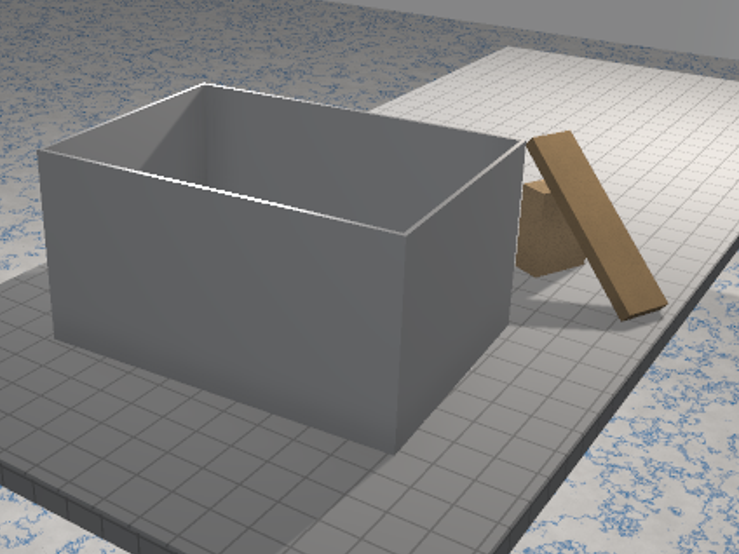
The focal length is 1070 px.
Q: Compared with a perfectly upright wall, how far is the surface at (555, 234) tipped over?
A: 0°
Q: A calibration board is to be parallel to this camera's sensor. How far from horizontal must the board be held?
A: 64°
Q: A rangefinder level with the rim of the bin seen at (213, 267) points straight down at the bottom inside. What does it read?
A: 21 cm
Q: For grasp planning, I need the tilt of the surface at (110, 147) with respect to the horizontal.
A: 90°
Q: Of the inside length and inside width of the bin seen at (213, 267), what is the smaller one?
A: 28 cm
